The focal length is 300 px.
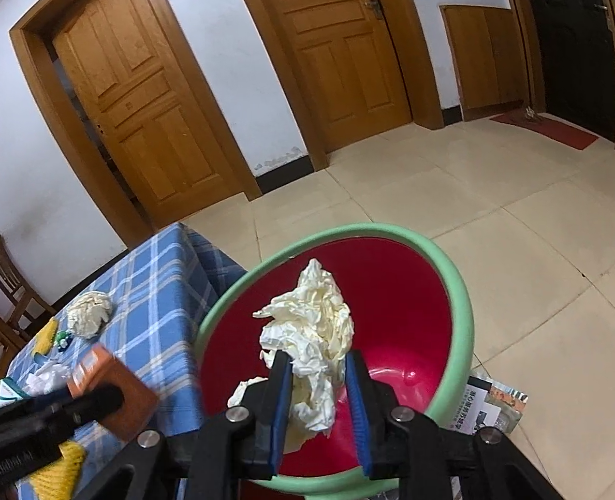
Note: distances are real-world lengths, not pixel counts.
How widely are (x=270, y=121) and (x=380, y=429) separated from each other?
1.720 meters

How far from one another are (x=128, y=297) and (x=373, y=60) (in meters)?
2.050

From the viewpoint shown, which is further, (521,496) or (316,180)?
(316,180)

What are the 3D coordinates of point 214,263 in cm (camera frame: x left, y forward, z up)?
(16.3, 50.5, -2.2)

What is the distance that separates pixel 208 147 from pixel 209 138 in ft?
0.218

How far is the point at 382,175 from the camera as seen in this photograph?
1.495 meters

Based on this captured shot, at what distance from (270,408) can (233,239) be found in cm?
148.5

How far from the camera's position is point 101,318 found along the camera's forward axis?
298mm

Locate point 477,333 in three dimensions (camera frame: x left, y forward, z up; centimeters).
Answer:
(-45.2, 67.3, -21.2)

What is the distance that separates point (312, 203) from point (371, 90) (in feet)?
3.347

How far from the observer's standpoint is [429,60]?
1.518 m

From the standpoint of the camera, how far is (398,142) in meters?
1.784

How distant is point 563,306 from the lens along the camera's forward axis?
0.608m

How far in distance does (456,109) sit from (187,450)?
2260 millimetres

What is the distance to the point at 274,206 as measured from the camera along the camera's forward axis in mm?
1633

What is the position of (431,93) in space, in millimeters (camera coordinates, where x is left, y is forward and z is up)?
(-805, 1662, 1070)

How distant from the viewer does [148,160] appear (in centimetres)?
176.8

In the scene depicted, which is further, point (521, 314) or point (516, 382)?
point (521, 314)

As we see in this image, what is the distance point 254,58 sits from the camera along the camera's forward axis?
4.444 ft

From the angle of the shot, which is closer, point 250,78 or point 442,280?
point 442,280

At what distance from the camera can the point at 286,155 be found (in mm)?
1720

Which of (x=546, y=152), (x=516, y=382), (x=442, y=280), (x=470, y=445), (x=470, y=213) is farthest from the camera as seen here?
(x=546, y=152)

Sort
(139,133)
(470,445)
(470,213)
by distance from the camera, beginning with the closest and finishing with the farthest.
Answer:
1. (470,445)
2. (470,213)
3. (139,133)
